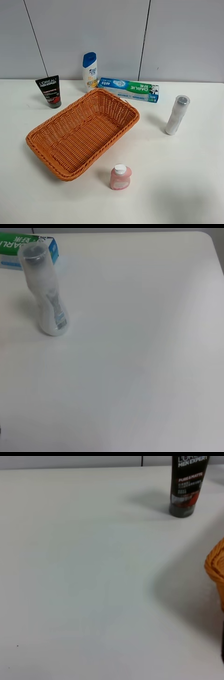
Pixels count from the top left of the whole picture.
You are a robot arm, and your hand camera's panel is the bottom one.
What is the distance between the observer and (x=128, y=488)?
646mm

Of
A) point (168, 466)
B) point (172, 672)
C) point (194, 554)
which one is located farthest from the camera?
point (168, 466)

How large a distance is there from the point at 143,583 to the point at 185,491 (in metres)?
0.200

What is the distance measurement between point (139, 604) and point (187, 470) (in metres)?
0.251

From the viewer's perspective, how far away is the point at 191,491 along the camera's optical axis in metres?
0.536

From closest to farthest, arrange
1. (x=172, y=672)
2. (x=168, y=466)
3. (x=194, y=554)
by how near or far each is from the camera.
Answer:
(x=172, y=672)
(x=194, y=554)
(x=168, y=466)

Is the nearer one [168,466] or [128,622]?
[128,622]

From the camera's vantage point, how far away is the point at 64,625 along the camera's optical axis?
1.379 feet

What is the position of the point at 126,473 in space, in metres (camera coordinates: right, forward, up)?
(0.034, 0.687, 0.228)

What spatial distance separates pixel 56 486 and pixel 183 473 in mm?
295

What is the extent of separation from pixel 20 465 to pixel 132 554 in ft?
1.270

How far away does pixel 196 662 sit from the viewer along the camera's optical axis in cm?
38.0

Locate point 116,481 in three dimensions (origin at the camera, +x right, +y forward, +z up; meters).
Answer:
(0.010, 0.666, 0.202)

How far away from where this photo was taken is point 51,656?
0.389m

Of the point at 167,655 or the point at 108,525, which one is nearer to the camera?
the point at 167,655

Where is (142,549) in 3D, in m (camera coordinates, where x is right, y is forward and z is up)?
(0.056, 0.521, 0.035)

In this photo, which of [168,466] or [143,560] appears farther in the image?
[168,466]

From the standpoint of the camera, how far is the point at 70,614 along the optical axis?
0.432 m

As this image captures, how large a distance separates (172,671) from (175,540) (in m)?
0.251

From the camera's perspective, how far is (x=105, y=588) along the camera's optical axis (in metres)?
0.463

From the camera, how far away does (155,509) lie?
1.953ft

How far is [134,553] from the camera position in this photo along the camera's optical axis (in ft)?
1.684

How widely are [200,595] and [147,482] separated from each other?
32.5 cm
